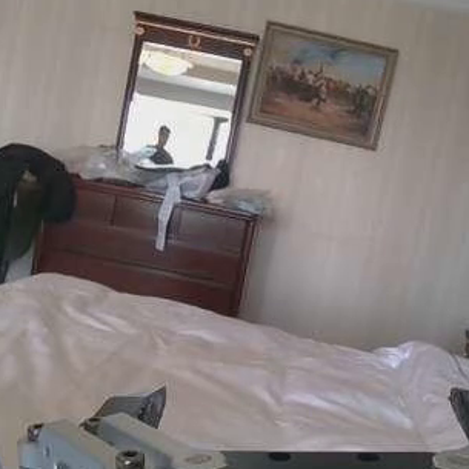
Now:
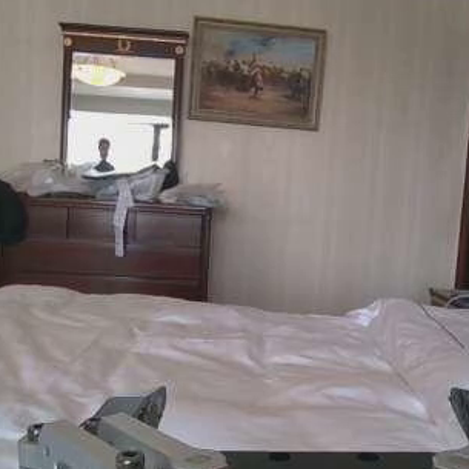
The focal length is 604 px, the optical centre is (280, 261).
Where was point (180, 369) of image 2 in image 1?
[195, 397]
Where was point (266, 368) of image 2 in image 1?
[283, 406]
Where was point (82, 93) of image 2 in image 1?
[148, 78]
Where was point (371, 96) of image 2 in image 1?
[434, 122]
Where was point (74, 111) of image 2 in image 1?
[138, 95]
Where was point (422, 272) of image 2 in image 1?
[460, 313]
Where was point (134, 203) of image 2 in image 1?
[181, 200]
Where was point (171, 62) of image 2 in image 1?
[238, 62]
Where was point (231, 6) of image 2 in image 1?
[305, 15]
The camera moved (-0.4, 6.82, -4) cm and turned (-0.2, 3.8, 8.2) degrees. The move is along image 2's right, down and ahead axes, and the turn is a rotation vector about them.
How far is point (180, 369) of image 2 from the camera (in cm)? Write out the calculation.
In image 1: (195, 397)
Lens distortion: small
Corrected for the turn = (195, 397) rotated by (0.2, -3.8, -8.2) degrees = (174, 410)
Disparity in y = 410 - 369 = 41 px
Pixels from centre = 410 - 261 = 149 px
Depth = (focal length * move down - pixels from centre * move ahead) / disparity = (604 * 6.82 - 149 * (-4)) / 41 = (4119.28 - (-596)) / 41 = 4715.28 / 41 = 115.0 cm
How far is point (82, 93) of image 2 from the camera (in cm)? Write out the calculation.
In image 1: (148, 78)
Lens distortion: small
Corrected for the turn = (148, 78) rotated by (0.2, -3.8, -8.2) degrees = (80, 96)
Disparity in y = 96 - 93 = 3 px, too small to triangulate
Depth ≈ 360.4 cm
